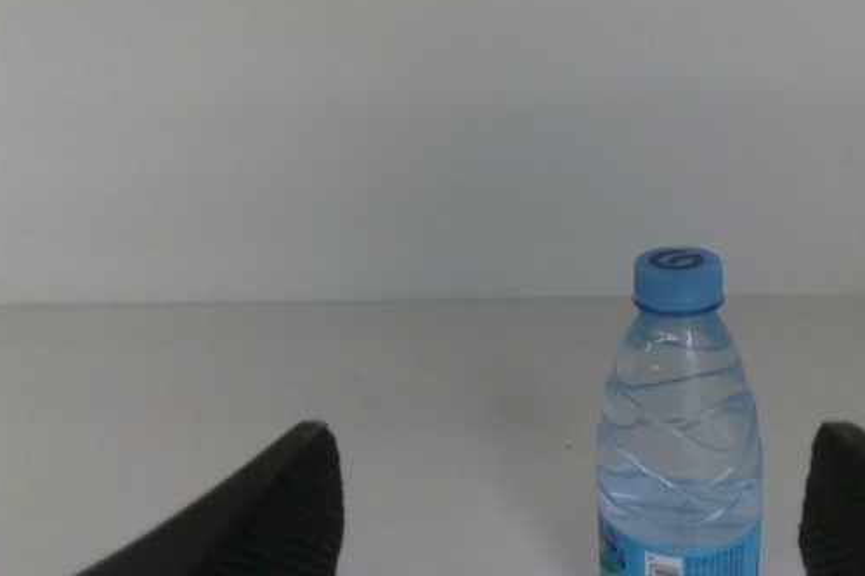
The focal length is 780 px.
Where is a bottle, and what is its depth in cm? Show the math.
Pixel: (678, 443)
Opposite edges: (604, 412), (754, 412)
Size in pixels = 754 - 604 = 150 px
Real size ≈ 5.5 cm
Depth = focal length * real size / size in pixels = 780 * 5.5 / 150 = 28.6 cm
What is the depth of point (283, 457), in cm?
10.0
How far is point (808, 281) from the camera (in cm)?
64.9
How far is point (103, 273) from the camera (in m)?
0.693
